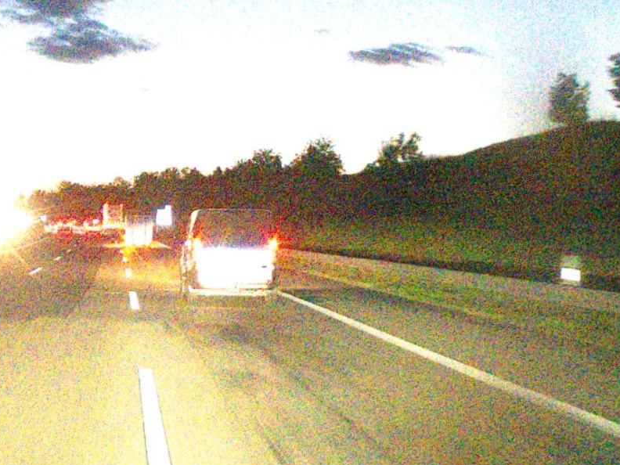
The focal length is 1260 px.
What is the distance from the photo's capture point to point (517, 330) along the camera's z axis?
2124cm

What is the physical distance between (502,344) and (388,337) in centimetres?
174

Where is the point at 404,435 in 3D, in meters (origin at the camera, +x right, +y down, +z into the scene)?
(0.72, 1.49, 9.92)

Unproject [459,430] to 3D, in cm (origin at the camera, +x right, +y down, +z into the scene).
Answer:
(118, 151, 1036)

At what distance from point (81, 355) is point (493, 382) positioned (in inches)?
200

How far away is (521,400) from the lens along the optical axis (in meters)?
12.4

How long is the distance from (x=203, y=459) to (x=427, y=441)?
193cm

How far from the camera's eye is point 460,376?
14.3 meters

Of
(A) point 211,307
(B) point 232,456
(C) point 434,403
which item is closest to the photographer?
(B) point 232,456

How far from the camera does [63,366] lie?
14308 mm

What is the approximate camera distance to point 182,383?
512 inches

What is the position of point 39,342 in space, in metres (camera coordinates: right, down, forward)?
(-3.74, 1.46, 17.22)

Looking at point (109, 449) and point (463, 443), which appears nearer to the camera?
point (109, 449)

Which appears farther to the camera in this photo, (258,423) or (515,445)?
(258,423)

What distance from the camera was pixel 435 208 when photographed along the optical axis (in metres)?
56.7

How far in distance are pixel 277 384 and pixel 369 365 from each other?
227cm

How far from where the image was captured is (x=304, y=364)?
15130 mm

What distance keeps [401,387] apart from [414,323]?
30.4ft

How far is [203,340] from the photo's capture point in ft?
59.7

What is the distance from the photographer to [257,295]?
26328 millimetres

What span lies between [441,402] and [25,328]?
30.5ft

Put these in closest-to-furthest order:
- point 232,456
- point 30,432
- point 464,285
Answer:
point 232,456 < point 30,432 < point 464,285

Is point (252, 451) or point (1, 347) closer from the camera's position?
point (252, 451)
